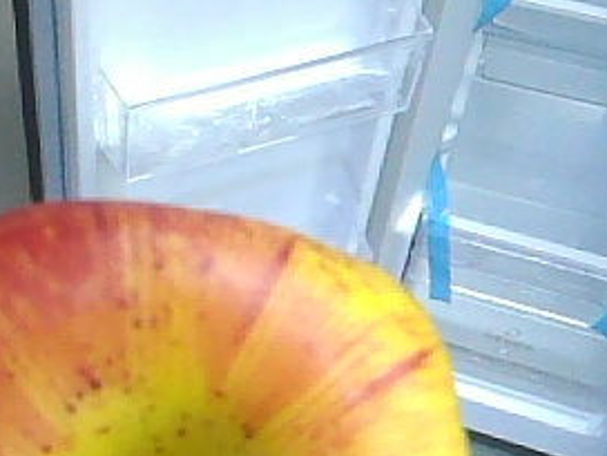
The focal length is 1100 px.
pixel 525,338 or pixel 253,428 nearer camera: pixel 253,428
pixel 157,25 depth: 0.869 m
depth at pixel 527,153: 1.643 m
